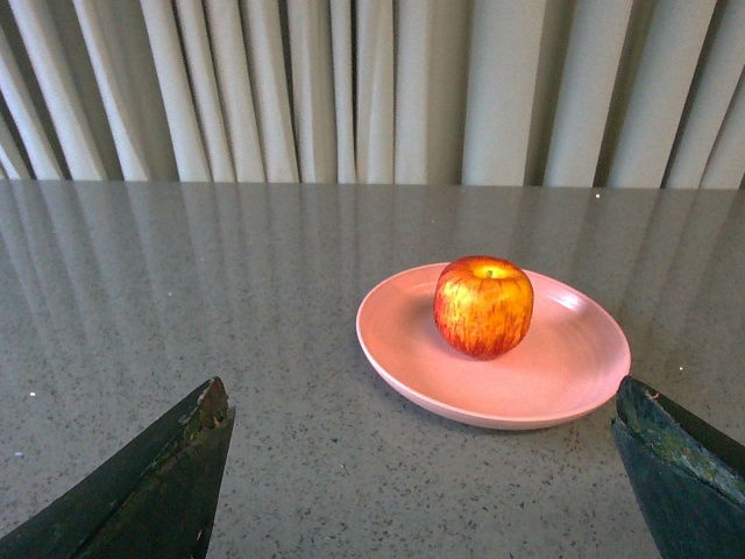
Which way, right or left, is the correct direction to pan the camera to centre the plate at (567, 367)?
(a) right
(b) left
a
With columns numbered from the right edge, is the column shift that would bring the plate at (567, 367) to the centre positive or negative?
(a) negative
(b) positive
b
